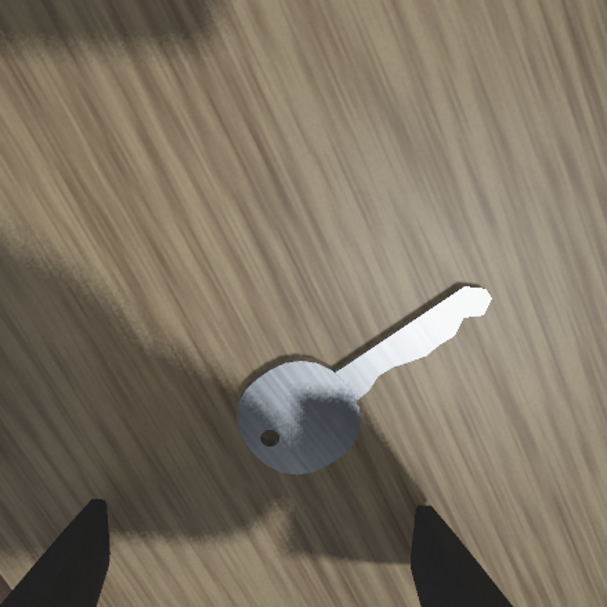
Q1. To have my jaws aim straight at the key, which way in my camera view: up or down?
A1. up

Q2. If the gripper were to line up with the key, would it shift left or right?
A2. right

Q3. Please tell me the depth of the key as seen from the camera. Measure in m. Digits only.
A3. 0.121

